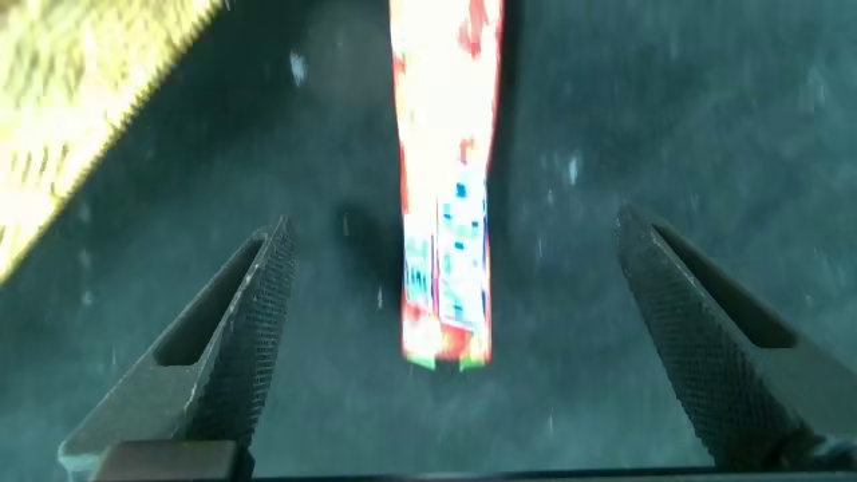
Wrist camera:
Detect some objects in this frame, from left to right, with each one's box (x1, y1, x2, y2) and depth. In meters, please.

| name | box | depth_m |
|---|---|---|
| yellow woven mat | [0, 0, 222, 283] | 0.100 |
| red and white packet | [390, 0, 502, 370] | 0.109 |

